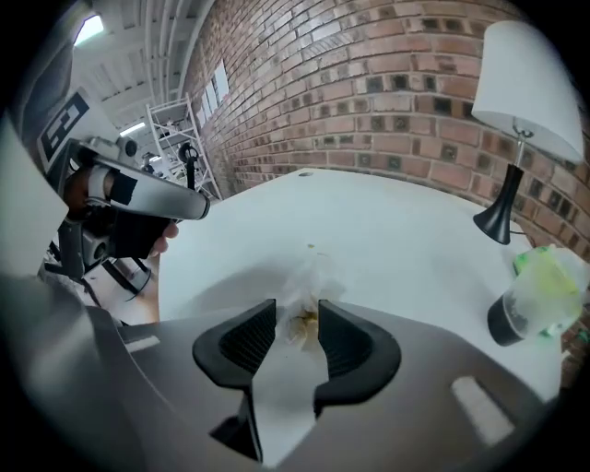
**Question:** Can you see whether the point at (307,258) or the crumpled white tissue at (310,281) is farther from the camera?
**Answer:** The point at (307,258).

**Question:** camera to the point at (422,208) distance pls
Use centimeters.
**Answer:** Roughly 22.2 cm.

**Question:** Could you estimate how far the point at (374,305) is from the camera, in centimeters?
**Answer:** Roughly 11.1 cm.

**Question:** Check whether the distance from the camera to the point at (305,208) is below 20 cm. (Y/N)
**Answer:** N.

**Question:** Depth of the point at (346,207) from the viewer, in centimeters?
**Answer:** Roughly 26.1 cm.

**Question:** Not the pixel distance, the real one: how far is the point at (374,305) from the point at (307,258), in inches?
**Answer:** Roughly 3.7 in.

